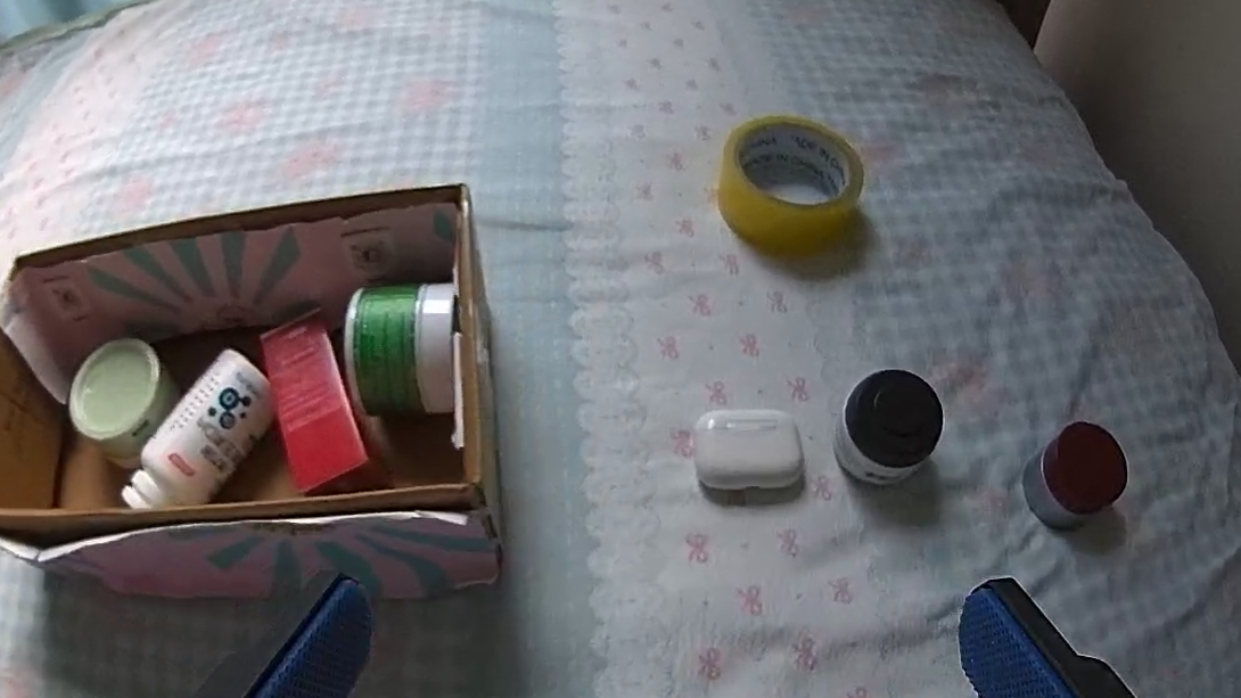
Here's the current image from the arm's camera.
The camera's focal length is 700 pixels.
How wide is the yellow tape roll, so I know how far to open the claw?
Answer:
~9.3 centimetres
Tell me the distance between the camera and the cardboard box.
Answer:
~35.2 centimetres
